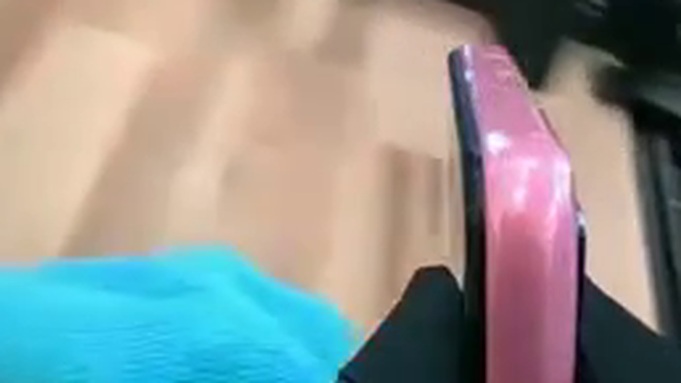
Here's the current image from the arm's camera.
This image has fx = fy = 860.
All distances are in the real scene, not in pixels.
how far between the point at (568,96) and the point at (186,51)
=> ~18.3 cm
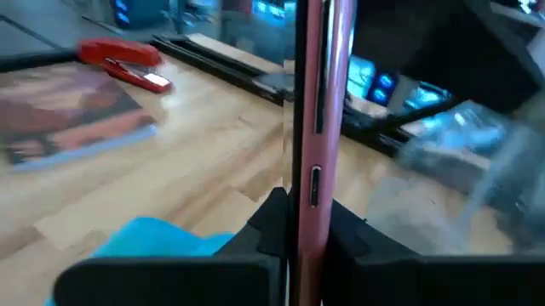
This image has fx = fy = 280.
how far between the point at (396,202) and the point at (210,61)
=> ~43.8 cm
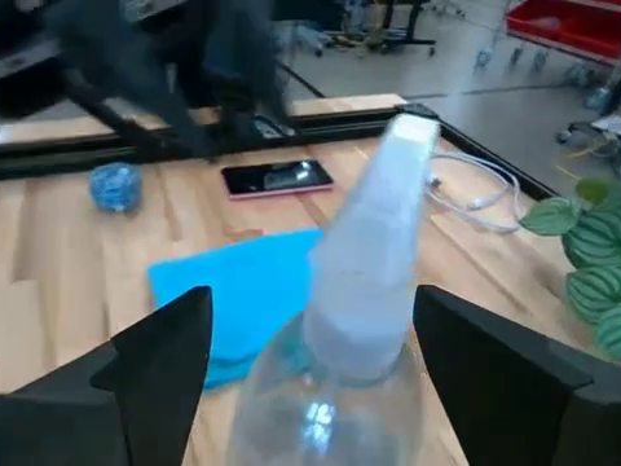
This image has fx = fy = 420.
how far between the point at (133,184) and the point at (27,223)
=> ~13.1 cm
